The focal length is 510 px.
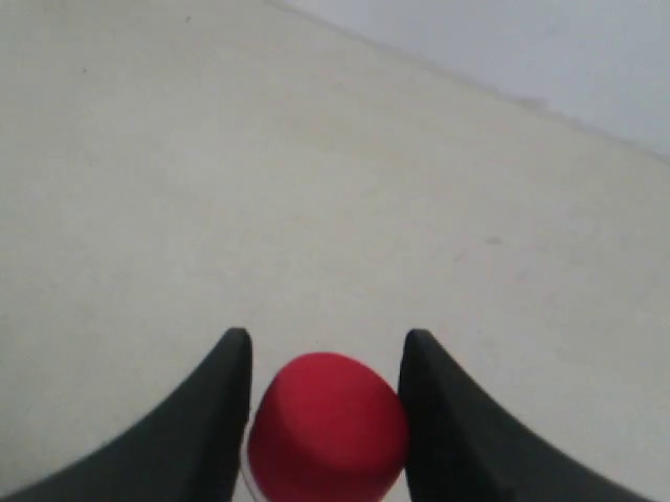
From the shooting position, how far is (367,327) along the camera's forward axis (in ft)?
1.07

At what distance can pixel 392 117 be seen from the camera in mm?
394

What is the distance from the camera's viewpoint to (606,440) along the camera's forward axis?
29.5cm

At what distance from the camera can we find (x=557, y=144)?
1.251 feet

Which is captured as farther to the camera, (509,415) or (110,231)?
(110,231)

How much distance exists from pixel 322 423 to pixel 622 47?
1.108ft

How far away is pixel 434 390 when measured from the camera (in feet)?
0.30

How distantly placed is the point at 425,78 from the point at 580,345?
0.742 feet

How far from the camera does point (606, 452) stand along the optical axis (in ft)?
0.96

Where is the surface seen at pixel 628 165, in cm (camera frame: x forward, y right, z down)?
(37.2, 21.1, -4.7)

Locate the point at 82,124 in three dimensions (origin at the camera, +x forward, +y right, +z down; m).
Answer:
(0.400, -0.193, -0.082)

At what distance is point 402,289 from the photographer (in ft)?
1.10

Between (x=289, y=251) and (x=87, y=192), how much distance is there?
0.505 ft

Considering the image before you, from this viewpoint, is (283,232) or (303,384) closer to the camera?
(303,384)

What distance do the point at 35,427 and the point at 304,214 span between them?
207mm

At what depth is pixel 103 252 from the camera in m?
0.35
